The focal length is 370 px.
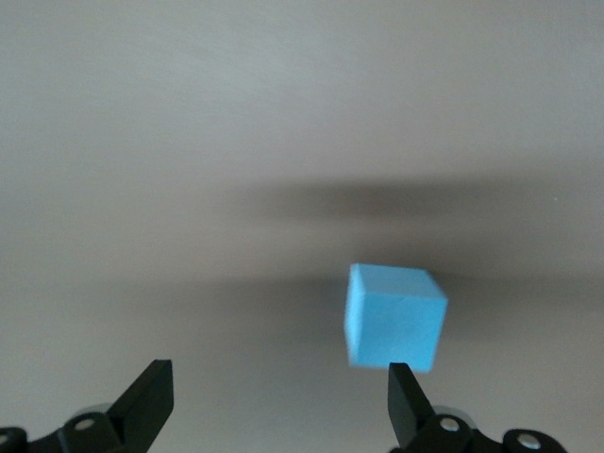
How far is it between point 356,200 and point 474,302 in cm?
13.2

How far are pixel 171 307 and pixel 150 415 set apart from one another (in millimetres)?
194

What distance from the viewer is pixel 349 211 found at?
28.4 centimetres

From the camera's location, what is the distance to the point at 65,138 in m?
0.271

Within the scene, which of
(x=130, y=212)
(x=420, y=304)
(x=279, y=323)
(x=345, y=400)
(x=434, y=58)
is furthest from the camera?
(x=345, y=400)

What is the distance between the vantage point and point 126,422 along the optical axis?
0.372ft

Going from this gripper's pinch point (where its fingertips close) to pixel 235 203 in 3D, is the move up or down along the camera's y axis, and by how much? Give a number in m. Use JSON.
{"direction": "up", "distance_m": 0.083}

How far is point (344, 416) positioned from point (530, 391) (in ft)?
0.551

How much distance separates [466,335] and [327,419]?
15.1 cm

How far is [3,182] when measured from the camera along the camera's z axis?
28.3 centimetres

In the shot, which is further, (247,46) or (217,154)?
(217,154)

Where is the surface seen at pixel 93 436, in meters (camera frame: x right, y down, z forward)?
(-0.057, 0.055, 0.098)

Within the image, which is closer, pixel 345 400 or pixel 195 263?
pixel 195 263

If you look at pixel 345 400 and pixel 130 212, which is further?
pixel 345 400

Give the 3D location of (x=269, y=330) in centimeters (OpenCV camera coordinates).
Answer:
(-3.1, 8.7, 31.7)

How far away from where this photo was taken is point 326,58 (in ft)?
0.824

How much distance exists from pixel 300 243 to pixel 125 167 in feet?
0.480

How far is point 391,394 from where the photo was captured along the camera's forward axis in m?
0.144

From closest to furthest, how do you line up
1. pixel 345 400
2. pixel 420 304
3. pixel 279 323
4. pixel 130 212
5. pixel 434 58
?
pixel 420 304, pixel 434 58, pixel 130 212, pixel 279 323, pixel 345 400

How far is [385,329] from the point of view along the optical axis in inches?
9.18

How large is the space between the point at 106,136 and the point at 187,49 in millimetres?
89

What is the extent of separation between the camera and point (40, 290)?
0.311m

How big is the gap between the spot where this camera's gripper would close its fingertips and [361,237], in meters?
0.148

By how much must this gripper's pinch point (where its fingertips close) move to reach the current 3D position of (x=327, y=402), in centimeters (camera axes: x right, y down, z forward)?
(3.1, 9.8, 17.5)

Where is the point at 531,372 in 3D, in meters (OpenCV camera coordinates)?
(0.199, 0.124, 0.318)

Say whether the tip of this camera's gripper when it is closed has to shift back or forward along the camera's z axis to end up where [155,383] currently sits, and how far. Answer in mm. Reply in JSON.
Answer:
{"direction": "back", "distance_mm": 32}

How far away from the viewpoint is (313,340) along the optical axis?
319 millimetres
